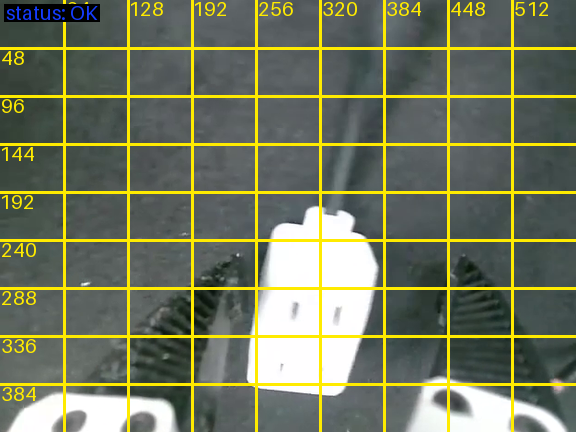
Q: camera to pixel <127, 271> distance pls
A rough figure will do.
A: 13 centimetres
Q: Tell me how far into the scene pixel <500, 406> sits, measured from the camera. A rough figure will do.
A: 7 centimetres
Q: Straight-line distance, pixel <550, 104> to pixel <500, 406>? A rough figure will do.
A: 8 centimetres
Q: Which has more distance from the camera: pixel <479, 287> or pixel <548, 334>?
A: Pixel <548, 334>
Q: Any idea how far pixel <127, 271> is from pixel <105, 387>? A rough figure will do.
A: 5 centimetres
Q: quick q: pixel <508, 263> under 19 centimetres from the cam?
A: Yes
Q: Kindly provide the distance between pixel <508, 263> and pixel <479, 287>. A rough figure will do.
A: 3 centimetres
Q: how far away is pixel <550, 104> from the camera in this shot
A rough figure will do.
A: 11 centimetres
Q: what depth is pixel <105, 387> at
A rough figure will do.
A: 8 centimetres
